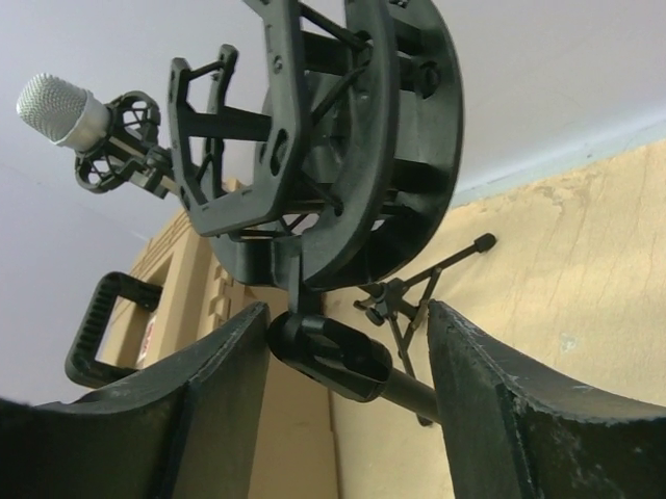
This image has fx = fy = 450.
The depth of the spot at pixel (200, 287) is 0.475 metres.
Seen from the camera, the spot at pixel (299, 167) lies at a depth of 0.108 metres.
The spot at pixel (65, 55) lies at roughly 0.534 metres from the camera.
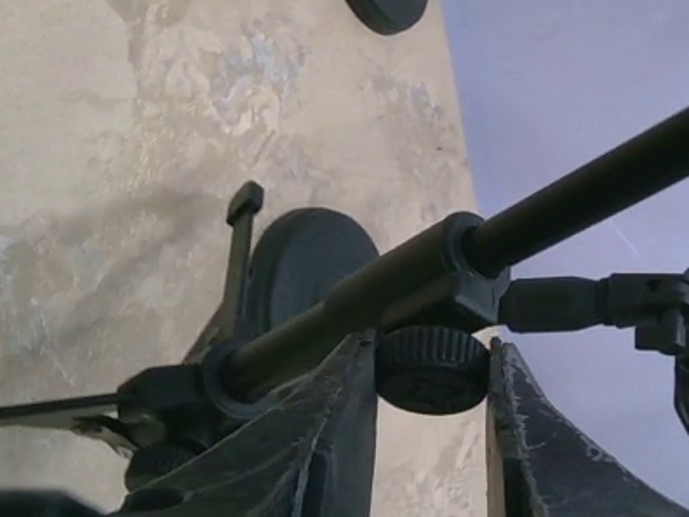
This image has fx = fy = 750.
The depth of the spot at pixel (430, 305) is 0.142 metres.
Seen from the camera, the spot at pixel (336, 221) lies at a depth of 0.393 metres.
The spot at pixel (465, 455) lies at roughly 0.526 metres from the camera.
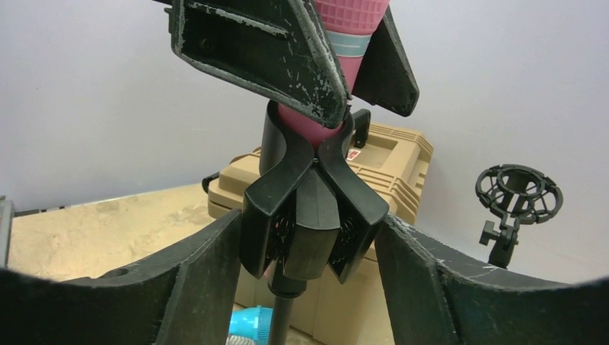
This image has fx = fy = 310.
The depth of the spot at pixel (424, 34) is 0.652 metres.
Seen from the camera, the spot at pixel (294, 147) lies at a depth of 0.126 metres.
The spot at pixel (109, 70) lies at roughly 0.637 metres from the camera.
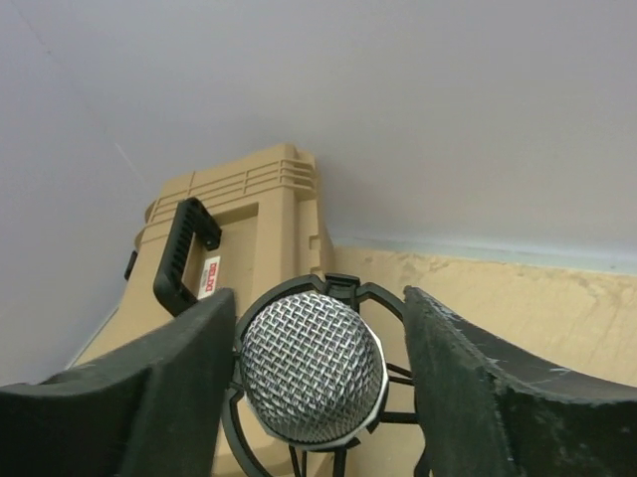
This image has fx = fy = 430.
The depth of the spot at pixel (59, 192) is 0.757 metres.
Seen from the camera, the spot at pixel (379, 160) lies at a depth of 0.595 metres.
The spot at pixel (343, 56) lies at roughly 0.502 metres from the camera.
